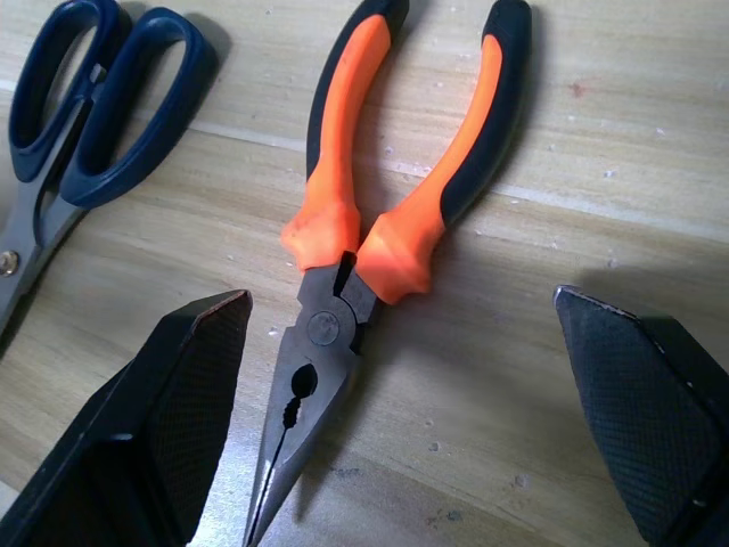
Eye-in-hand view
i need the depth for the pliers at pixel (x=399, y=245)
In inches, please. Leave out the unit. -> 4.4
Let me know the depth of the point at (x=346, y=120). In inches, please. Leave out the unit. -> 5.0
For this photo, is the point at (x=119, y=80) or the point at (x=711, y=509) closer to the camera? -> point at (x=711, y=509)
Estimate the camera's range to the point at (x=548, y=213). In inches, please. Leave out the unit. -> 4.7
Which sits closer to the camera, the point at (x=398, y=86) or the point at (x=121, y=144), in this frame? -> point at (x=398, y=86)
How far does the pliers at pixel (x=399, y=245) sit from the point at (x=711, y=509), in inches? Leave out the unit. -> 2.9
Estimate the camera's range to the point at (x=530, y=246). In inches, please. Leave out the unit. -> 4.7
